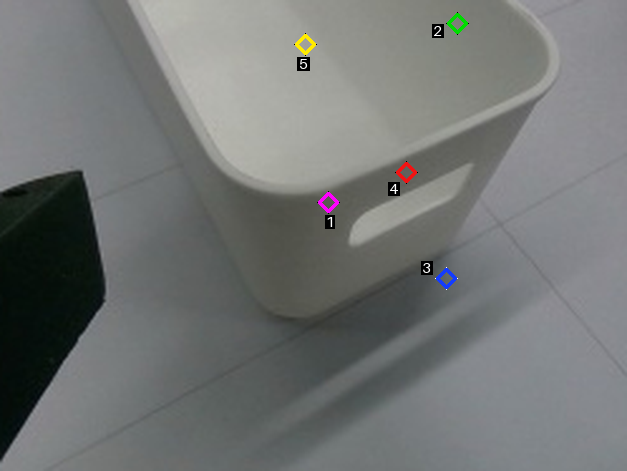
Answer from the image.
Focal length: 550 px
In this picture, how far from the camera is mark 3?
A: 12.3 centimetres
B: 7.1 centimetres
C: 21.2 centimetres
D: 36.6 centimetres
C: 21.2 centimetres
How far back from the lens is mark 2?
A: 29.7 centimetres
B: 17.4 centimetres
B: 17.4 centimetres
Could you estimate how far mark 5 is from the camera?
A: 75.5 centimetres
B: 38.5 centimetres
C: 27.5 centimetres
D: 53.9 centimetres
C: 27.5 centimetres
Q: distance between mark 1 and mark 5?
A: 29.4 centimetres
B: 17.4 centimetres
B: 17.4 centimetres
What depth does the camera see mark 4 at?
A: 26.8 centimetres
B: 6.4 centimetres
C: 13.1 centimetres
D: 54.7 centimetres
C: 13.1 centimetres
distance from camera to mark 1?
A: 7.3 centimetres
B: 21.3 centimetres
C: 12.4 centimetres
C: 12.4 centimetres
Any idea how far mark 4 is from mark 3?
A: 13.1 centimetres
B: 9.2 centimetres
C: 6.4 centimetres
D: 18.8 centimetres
B: 9.2 centimetres
